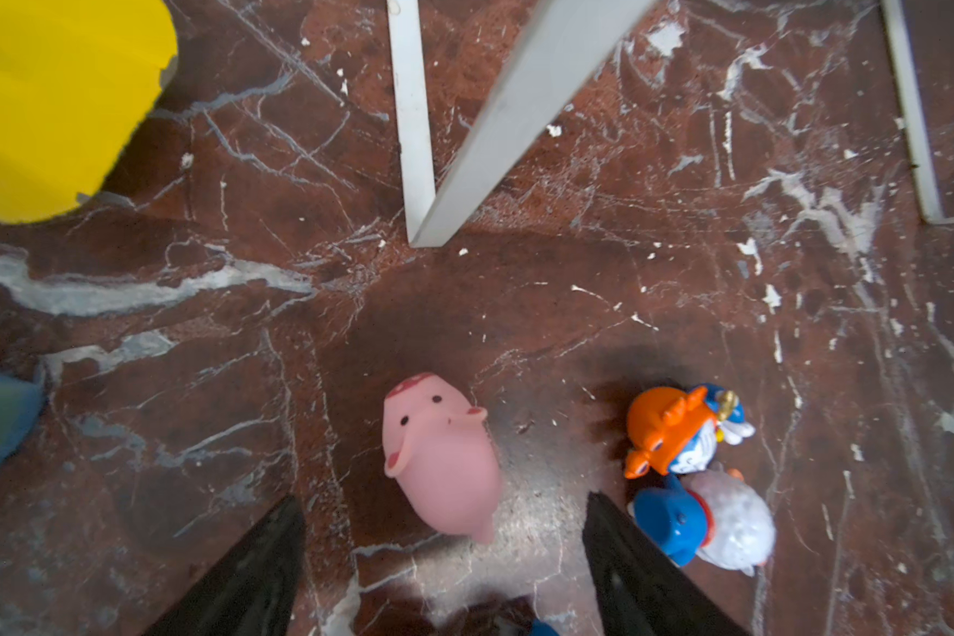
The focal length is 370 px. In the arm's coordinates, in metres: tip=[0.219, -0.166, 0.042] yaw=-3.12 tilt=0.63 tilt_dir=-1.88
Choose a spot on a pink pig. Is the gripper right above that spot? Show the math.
Pink pig: at (440, 453)
Going straight down, the gripper lands at: (430, 500)
Offset right in the picture ≈ 0.003 m
Offset up in the picture ≈ 0.013 m
Picture right, in the arm's axes = (cos(yaw), sin(yaw)) = (cos(-3.12), sin(-3.12)) = (-1.000, -0.022)
Picture up, in the arm's axes = (-sin(yaw), cos(yaw)) = (0.022, -1.000)
Move = offset right · picture right + offset up · picture up = 0.003 · (-1.000, -0.022) + 0.013 · (0.022, -1.000) = (-0.003, -0.013) m
New position = tip + move = (0.219, -0.166) + (-0.003, -0.013) = (0.216, -0.179) m
Distance to move = √((-0.003)² + (-0.013)²) = 0.013 m
Lined up (within 0.02 m)? 0.013 < 0.02, so yes
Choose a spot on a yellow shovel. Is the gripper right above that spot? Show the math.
Yellow shovel: at (49, 61)
Going straight down, the gripper lands at: (430, 500)
Offset right in the picture ≈ -0.109 m
Offset up in the picture ≈ 0.117 m
Picture right, in the arm's axes = (cos(yaw), sin(yaw)) = (cos(-3.12), sin(-3.12)) = (-1.000, -0.022)
Picture up, in the arm's axes = (-sin(yaw), cos(yaw)) = (0.022, -1.000)
Move = offset right · picture right + offset up · picture up = -0.109 · (-1.000, -0.022) + 0.117 · (0.022, -1.000) = (0.112, -0.115) m
New position = tip + move = (0.219, -0.166) + (0.112, -0.115) = (0.331, -0.281) m
Distance to move = √(0.112² + (-0.115)²) = 0.161 m
Lined up (within 0.02 m)? 0.161 ≥ 0.02, so no
